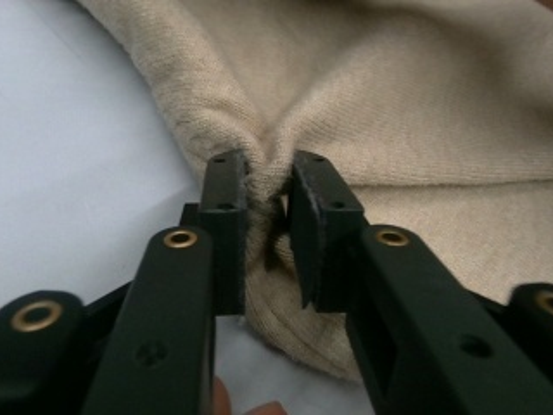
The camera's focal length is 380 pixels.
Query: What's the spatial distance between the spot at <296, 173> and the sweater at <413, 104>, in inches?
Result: That's roughly 2.6 inches.
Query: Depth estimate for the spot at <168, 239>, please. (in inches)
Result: I'd estimate 2.7 inches.
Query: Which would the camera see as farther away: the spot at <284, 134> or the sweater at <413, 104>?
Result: I think the sweater at <413, 104>.
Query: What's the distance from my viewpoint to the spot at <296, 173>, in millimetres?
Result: 91 millimetres from the camera.
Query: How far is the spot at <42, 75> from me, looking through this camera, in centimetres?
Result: Its depth is about 12.7 centimetres.
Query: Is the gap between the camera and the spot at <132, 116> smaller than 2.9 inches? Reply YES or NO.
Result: NO.
